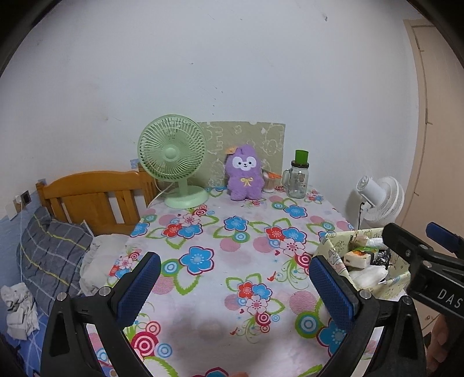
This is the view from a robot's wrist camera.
**is the purple plush toy near (244,174) narrow enough for a gripper opening of 70 mm? Return JSON.**
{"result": false}

**For the green desk fan near (173,157), the stationary target, which direction must the small cup near (269,182) be moved horizontally in the image? Return JSON.**
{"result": "left"}

**From where the camera sits, is the small cup near (269,182) farther or closer than the green desk fan near (173,157)? Return JSON.**
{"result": "farther"}

**Taking the green desk fan near (173,157) as the fixed target, in which direction, right or left, must the green lid near (301,157) travel within the frame? Return JSON.**
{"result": "left"}

**Given that the purple plush toy near (244,174) won't move, must the green desk fan near (173,157) go left or right to reach it? Return JSON.**
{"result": "right"}

